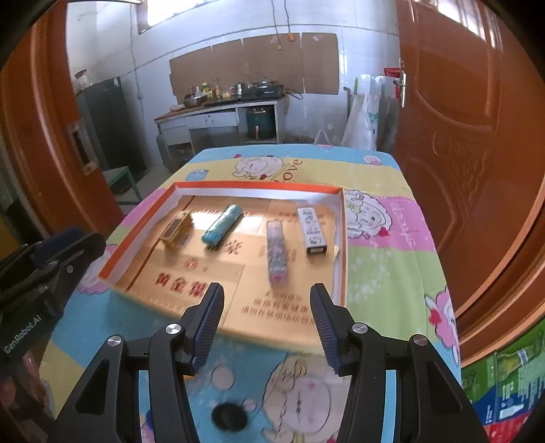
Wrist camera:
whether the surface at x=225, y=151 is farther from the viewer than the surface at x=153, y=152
no
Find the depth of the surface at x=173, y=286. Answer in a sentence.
The z-distance from the camera to the surface at x=173, y=286 is 23.2 centimetres.
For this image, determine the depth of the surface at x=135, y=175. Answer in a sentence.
The z-distance from the camera to the surface at x=135, y=175 is 234.9 centimetres.
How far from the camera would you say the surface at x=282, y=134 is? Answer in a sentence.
The distance from the camera to the surface at x=282, y=134 is 170.8 centimetres.
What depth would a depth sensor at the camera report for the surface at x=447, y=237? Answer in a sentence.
From where the picture was taken, the surface at x=447, y=237 is about 46.6 centimetres away.
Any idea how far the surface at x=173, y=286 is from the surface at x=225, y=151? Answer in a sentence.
Between the surface at x=173, y=286 and the surface at x=225, y=151, the distance is 42.8 centimetres.
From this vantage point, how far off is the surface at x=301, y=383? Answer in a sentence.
The surface at x=301, y=383 is at a depth of 14.7 centimetres.
